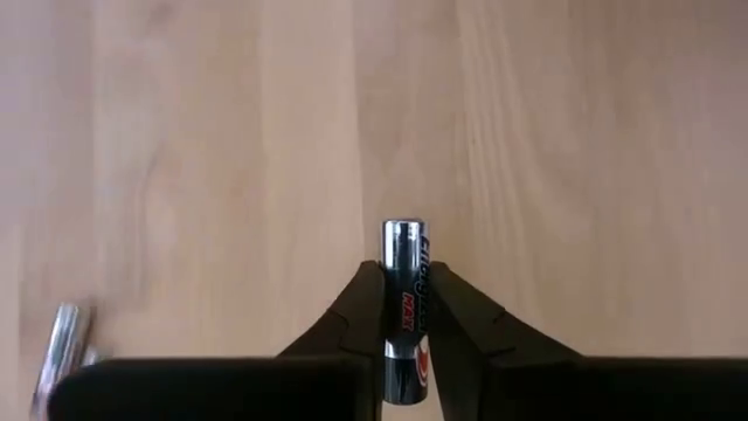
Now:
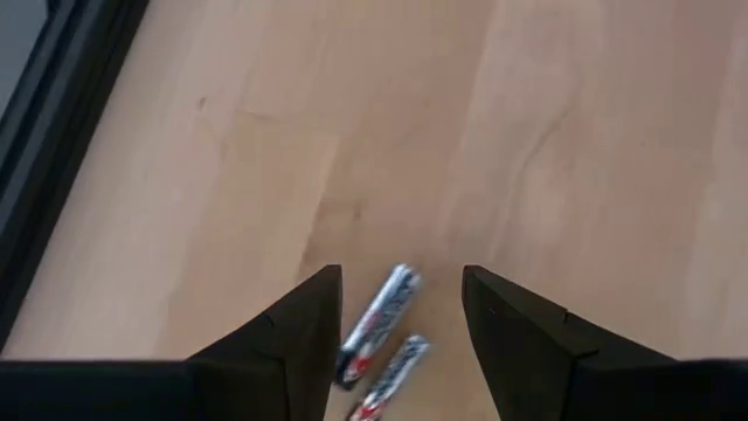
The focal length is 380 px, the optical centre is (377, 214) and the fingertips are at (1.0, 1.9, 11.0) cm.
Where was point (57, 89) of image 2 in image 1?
out of view
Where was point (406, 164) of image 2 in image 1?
[67, 230]
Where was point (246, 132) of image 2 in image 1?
out of view
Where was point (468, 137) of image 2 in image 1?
[100, 192]
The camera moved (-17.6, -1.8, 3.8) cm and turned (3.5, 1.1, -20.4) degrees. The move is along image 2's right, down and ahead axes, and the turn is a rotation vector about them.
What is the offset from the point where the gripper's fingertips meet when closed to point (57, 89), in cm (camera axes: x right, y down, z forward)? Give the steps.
Match in image 1: out of view, so can't triangulate
Estimated depth ~ 16.7 cm
Right of the camera ~ -14.3 cm
Down from the camera ~ -5.6 cm
Offset = (right, down, depth) - fingertips = (-14.3, -5.6, 16.7) - (1.0, 1.9, 11.0) = (-15.3, -7.5, 5.7) cm
Between the fingers? no
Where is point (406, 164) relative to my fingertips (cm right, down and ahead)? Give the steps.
Match in image 1: (67, 230)
Lens distortion: small
Without the rotation = (67, 230) rotated by (-3.5, -1.1, 20.4) degrees = (66, 141)
Parallax in x = 66 - 406 = -340 px
Pixels from centre = 66 - 377 = -311 px
Depth = (focal length * move right - pixels from centre * move ahead) / parallax = (380 * (-17.6) - (-311) * 3.8) / (-340) = (-6688 - (-1181.8)) / (-340) = -5506.2 / (-340) = 16.2 cm
Right of the camera = (x - centre x) * depth / focal length = (406 - 377) * 16.2 / 380 = 1.2 cm
Down from the camera = (y - centre y) * depth / focal length = (164 - 214) * 16.2 / 380 = -2.1 cm
Offset = (right, down, depth) - fingertips = (1.2, -2.1, 16.2) - (1.0, 1.9, 11.0) = (0.2, -4.0, 5.2) cm
Between the fingers? no
